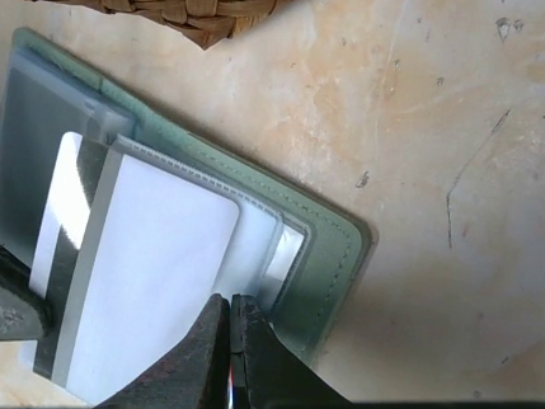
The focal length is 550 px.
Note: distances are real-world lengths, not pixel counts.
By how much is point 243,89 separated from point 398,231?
5.6cm

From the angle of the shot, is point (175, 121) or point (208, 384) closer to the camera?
point (208, 384)

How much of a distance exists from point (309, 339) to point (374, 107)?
0.061 m

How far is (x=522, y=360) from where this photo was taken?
0.114 meters

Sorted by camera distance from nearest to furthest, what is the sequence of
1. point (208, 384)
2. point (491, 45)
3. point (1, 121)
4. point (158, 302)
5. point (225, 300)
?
point (208, 384) → point (491, 45) → point (225, 300) → point (158, 302) → point (1, 121)

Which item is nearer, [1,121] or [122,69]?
[122,69]

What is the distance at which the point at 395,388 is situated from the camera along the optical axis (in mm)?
132

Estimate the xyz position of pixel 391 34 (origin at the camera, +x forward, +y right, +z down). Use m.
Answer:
(0.123, 0.026, -0.037)

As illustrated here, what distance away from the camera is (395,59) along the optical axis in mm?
123

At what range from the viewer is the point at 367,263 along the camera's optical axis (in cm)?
13.2

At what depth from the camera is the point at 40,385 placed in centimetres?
23.2

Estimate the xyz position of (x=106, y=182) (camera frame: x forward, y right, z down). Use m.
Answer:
(0.157, -0.048, -0.006)

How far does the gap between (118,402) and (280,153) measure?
82 mm

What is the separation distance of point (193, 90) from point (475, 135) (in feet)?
0.262

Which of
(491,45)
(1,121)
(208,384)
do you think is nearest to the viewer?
(208,384)

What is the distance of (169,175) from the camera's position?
5.93 inches

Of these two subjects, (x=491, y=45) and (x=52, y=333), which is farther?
(x=52, y=333)

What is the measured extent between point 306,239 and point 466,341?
0.044 meters

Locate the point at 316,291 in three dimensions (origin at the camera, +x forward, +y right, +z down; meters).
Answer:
(0.139, 0.011, 0.022)

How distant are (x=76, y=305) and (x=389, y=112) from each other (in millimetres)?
112

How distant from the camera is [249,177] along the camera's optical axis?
0.146m

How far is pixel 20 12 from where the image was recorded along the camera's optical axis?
20.5 cm

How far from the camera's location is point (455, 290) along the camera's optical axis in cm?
12.1
